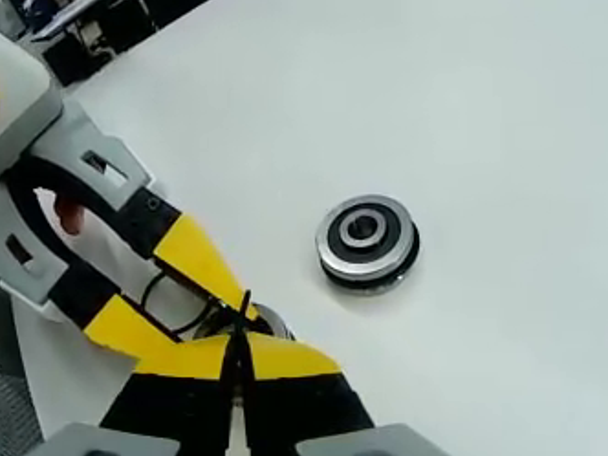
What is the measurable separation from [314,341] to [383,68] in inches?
8.05

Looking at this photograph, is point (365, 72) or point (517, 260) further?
point (365, 72)

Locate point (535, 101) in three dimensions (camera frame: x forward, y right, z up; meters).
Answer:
(0.197, 0.144, 0.066)

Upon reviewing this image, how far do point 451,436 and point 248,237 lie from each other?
14.0 cm

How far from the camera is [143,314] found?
0.440 feet

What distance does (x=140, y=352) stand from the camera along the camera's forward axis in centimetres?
12.7

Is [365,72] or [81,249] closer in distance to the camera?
[81,249]

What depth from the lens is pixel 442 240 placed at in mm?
167

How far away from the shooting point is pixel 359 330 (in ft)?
0.504

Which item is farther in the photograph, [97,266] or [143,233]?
[97,266]

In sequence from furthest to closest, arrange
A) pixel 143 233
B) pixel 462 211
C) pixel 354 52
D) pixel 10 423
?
pixel 354 52
pixel 10 423
pixel 462 211
pixel 143 233

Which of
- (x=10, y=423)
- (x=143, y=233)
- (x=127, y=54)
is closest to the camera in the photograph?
(x=143, y=233)

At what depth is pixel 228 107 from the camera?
303 mm

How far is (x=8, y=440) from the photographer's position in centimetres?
18.2

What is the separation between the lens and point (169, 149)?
287 millimetres

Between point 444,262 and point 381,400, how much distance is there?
0.063 meters

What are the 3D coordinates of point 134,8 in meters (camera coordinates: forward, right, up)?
(2.749, -1.436, 1.901)

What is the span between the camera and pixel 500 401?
0.381 feet

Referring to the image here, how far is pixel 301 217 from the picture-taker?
203 millimetres

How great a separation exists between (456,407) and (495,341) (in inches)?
1.11

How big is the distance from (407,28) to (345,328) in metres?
0.263

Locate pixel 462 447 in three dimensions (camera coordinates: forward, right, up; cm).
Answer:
(11.1, 5.8, -7.7)

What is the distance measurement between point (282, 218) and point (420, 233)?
0.073 meters
